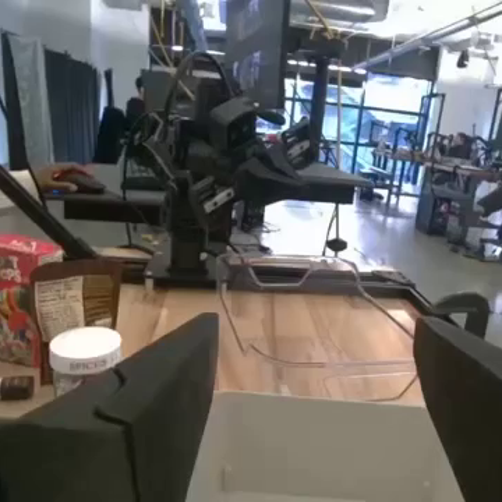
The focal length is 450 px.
Question: If the robot picked up the white round cap at pixel (84,349), which horizontal direction would it need to carry it to reach the red box at pixel (6,257)? Answer in JSON.
Answer: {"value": "left"}

Question: The red box at pixel (6,257) stays where it is. Does the white round cap at pixel (84,349) need to move up or down in the image to get there? Answer in JSON.
Answer: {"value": "up"}

Question: If the gripper travels 0.34 meters the way it's pointing, do its fingertips pass the point level with the white round cap at pixel (84,349)? Answer in JSON.
Answer: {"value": true}

Question: Picture the gripper moving 0.7 meters forward the way it points: would its fingertips end up short of the red box at pixel (6,257)? Answer in JSON.
Answer: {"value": false}

